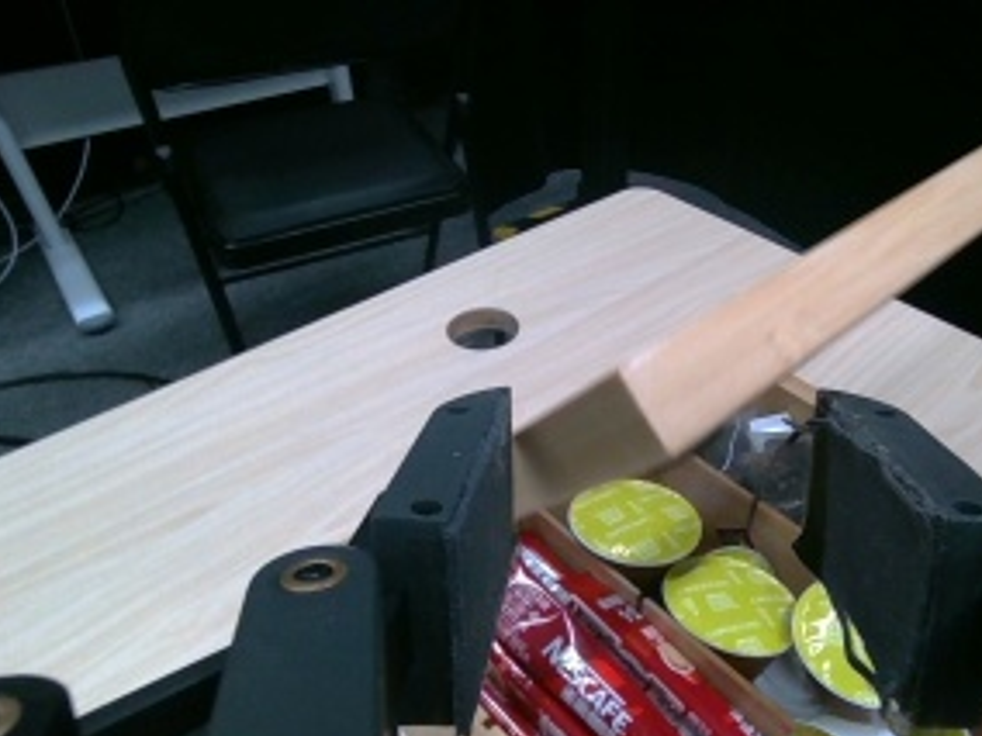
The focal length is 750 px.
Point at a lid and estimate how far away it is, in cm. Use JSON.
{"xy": [634, 523], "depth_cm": 29.9}
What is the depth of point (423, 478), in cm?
8.1
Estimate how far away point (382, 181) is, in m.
1.147
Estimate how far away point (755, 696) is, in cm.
24.7
